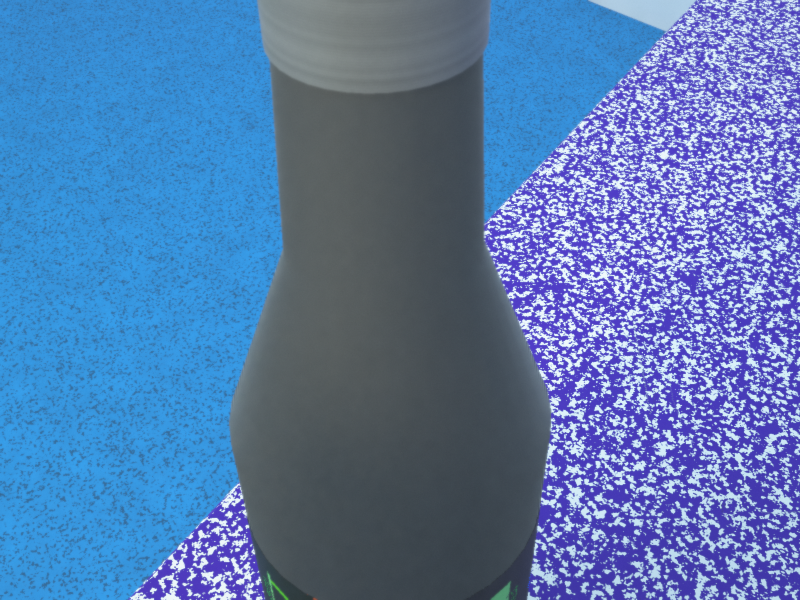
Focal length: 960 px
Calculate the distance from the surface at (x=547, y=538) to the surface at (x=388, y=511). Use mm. 175
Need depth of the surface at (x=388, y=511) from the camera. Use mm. 155
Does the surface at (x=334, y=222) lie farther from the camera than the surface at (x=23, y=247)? no
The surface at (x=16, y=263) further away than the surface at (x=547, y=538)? yes
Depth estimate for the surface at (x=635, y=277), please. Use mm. 409
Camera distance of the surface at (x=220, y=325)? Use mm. 1732
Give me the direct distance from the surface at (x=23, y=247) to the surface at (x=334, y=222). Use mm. 1921
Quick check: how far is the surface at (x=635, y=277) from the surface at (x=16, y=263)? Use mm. 1688
